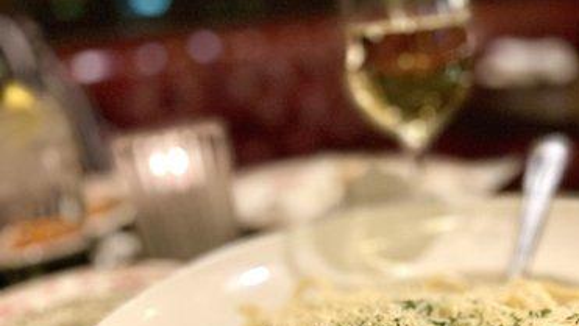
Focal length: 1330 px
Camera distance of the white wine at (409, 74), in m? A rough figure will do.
0.70 m

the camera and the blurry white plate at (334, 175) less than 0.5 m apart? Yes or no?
no

